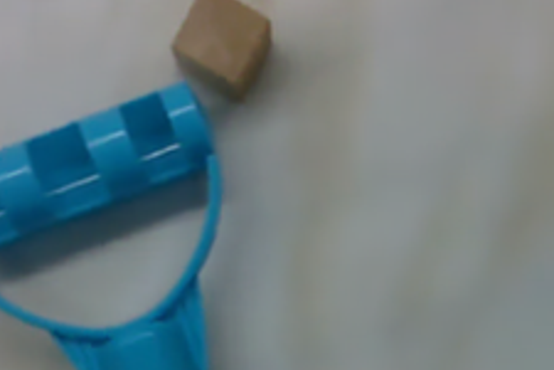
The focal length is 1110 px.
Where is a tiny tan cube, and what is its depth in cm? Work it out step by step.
Location: (225, 35)
Edges: (185, 22), (263, 65)
Size in the image = √((263 − 185)² + (65 − 22)²) = 89 px
Actual size ≈ 2.2 cm
Depth = focal length × actual size ÷ size in the image = 1110 × 2.2 ÷ 89 = 27.4 cm
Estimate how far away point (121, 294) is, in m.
0.302
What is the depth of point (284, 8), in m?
0.306
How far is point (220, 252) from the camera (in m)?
0.303
